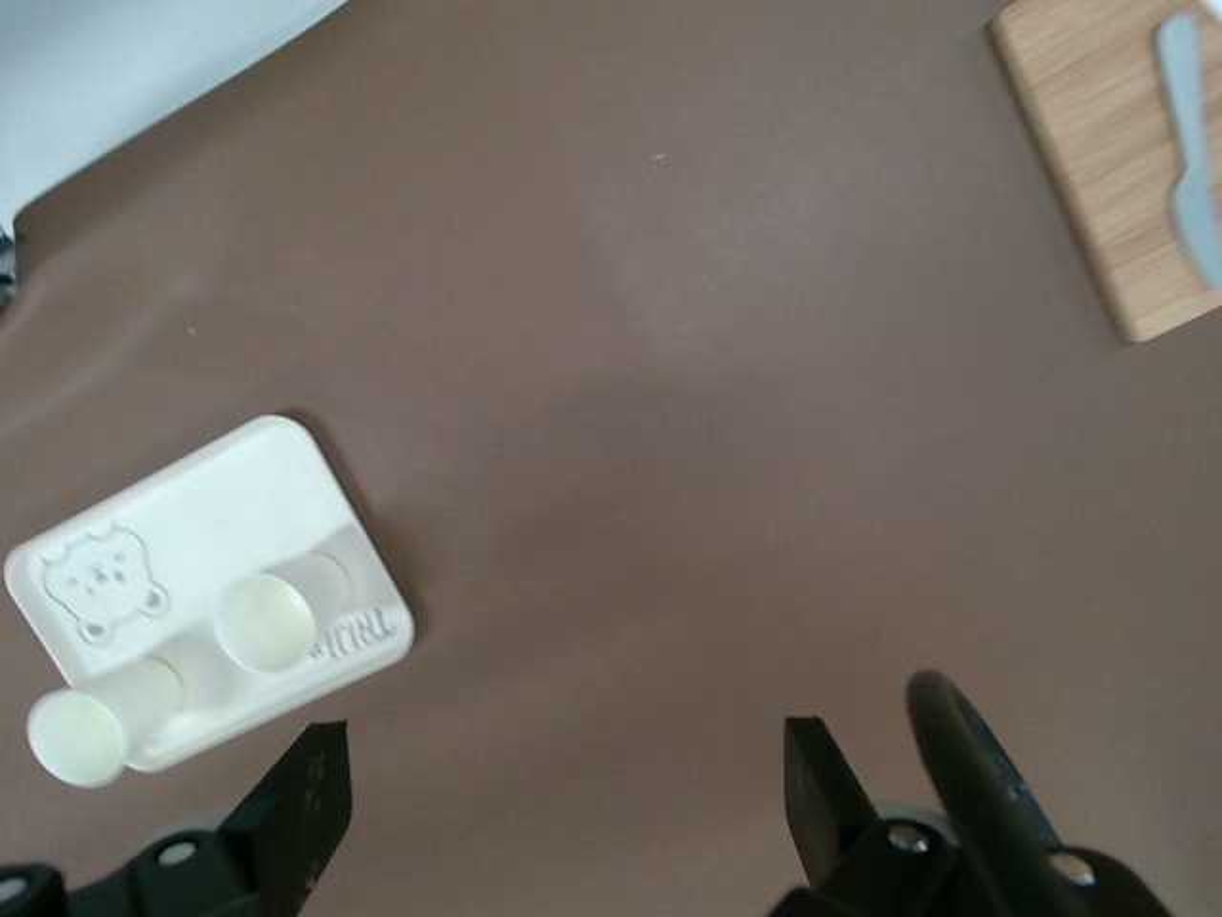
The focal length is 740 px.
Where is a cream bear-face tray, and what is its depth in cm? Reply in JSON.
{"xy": [121, 587], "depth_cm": 62.0}
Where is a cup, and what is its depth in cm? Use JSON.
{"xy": [83, 730], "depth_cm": 54.8}
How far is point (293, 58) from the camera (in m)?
0.532
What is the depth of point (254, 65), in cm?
53.6
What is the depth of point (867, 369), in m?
0.536
